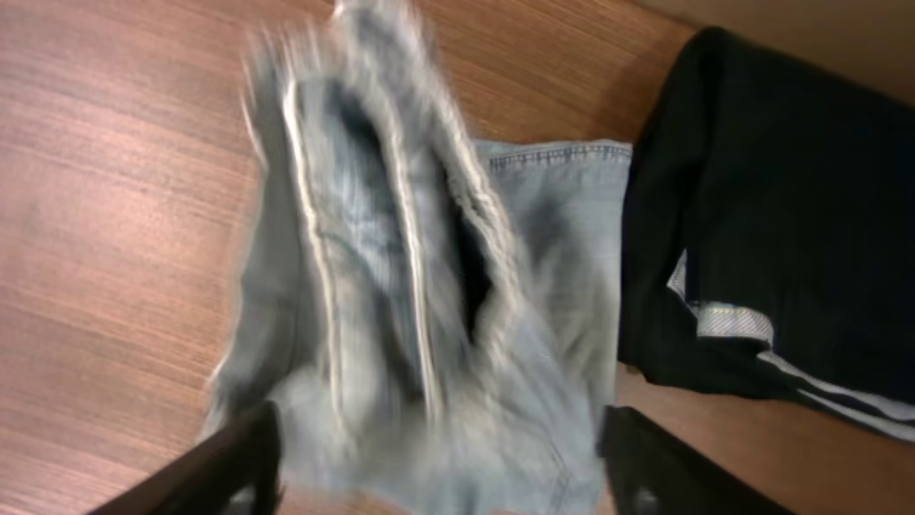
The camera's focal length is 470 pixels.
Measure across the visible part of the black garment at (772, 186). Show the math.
Actual size ≈ 25.8 cm
Edges: (766, 398), (776, 54)
Apparent size = sqrt((776 - 766)^2 + (398 - 54)^2) = 344 px
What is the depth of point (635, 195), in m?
0.337
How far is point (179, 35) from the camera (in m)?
0.342
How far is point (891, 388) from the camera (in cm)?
33.9
